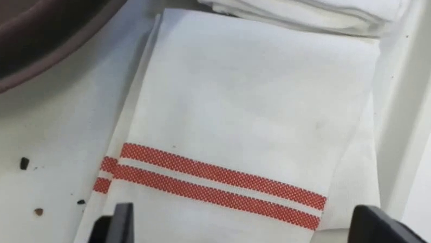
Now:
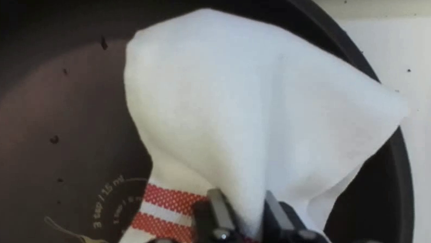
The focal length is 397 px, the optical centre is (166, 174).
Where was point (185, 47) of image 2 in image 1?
out of view
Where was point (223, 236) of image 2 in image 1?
on the gripper
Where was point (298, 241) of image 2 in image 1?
on the gripper
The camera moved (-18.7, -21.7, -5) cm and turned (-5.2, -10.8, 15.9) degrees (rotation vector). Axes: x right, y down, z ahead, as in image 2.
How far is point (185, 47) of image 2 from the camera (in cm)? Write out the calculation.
Same point in image 1: out of view, so can't triangulate
Estimated depth ≈ 14.6 cm
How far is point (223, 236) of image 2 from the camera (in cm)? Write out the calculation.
Same point in image 1: it moves with the camera, so can't triangulate
Estimated depth ≈ 12.8 cm
